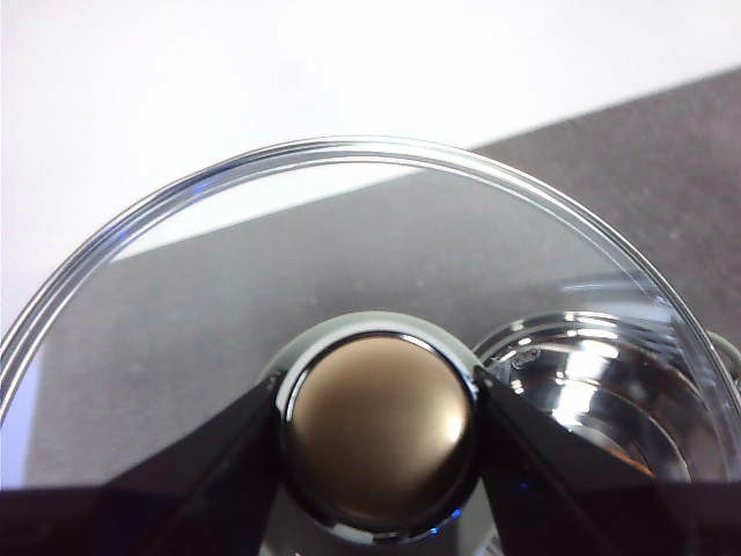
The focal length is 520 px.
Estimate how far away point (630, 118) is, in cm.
84.5
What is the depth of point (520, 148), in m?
0.84
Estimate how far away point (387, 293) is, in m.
0.70
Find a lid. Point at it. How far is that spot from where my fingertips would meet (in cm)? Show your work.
Where the fingertips would meet: pixel (378, 384), depth ≈ 13.3 cm
Lid: pixel (166, 315), depth ≈ 72.8 cm
Forward = object depth - fingertip depth = 72.8 - 13.3 = 59.5 cm
Right of the fingertips ≈ -29.4 cm
Down from the fingertips ≈ 2.4 cm
Distance = √(forward² + right² + down²) = √(59.5² + (-29.4)² + 2.4²) = 66.4 cm
